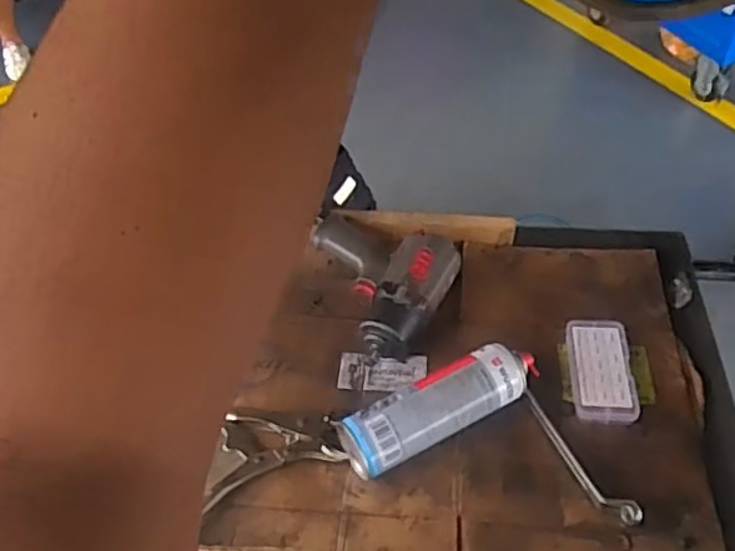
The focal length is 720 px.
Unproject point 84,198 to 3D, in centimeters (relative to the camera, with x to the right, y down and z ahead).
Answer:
(-6.3, -1.7, 15.9)

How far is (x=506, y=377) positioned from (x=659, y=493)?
0.188 meters

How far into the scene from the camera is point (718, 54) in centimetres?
256.0

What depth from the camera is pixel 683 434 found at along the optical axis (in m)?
0.766

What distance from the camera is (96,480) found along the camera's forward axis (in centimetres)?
16.4

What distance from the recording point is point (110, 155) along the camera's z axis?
0.162 m

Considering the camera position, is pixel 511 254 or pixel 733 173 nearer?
pixel 511 254

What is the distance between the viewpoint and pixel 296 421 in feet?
2.557

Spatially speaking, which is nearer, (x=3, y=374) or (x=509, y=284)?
(x=3, y=374)

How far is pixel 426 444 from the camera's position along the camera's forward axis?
2.364 ft

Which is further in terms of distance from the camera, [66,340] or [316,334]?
[316,334]

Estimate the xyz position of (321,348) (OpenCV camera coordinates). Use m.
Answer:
(-0.056, 0.089, 0.876)

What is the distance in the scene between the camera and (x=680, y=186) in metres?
2.451

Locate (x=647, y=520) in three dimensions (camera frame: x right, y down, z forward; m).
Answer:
(0.272, 0.239, 0.698)

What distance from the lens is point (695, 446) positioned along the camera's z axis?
754mm

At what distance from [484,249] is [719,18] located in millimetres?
2106

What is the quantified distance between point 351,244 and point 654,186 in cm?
192.6

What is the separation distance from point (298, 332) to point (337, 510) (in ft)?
0.810

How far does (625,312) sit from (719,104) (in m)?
2.068

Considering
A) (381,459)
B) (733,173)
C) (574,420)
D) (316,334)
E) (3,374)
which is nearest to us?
(3,374)

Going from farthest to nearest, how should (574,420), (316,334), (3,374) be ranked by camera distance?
(316,334) > (574,420) > (3,374)

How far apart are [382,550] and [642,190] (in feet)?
6.984

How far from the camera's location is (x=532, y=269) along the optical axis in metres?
0.926
